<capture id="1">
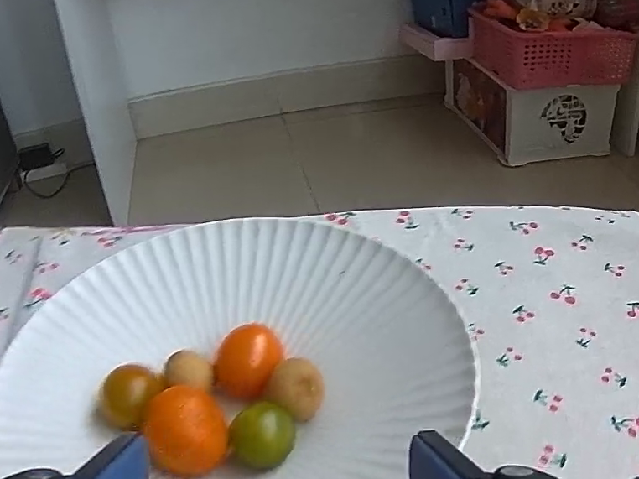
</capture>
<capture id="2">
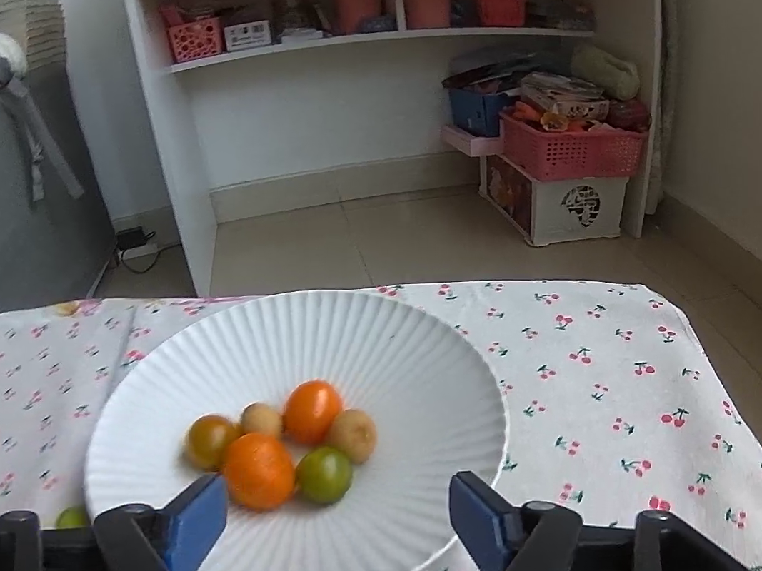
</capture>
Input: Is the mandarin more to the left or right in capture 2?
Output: left
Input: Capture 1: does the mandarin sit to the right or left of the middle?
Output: left
